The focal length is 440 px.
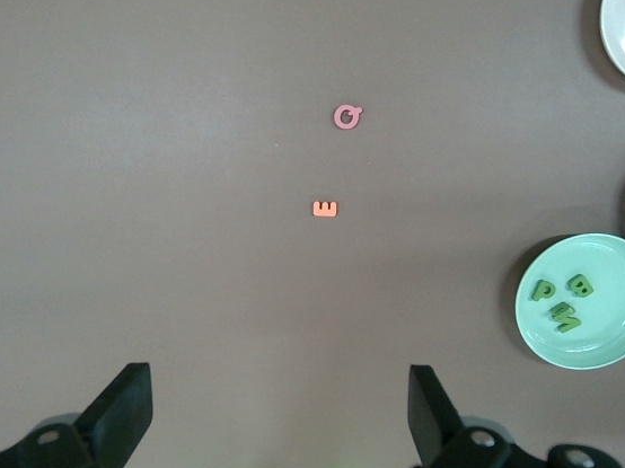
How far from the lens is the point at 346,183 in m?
0.613

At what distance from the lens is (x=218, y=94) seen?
59.4 cm

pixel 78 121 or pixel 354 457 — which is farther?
pixel 354 457

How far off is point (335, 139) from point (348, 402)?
39.6cm

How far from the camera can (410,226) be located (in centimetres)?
62.2

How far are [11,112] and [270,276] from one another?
1.422 feet

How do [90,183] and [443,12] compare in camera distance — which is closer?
[443,12]

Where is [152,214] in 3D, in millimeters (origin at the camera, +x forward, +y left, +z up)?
(627, 231, 28)

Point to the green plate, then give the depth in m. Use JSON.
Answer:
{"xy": [621, 320], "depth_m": 0.633}

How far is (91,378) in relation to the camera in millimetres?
677

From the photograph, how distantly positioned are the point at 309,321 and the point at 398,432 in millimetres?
226

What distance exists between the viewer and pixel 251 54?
0.583 meters

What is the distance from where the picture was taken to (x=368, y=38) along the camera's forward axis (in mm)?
576

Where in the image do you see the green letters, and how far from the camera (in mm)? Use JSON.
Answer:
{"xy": [566, 323], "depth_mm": 634}

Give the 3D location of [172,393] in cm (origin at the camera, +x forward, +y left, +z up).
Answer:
(67.9, 21.9, -24.7)

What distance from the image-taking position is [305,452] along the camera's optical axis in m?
0.693

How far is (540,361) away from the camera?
0.656 m

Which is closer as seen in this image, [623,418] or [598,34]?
[598,34]

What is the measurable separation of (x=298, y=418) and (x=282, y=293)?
0.204 m
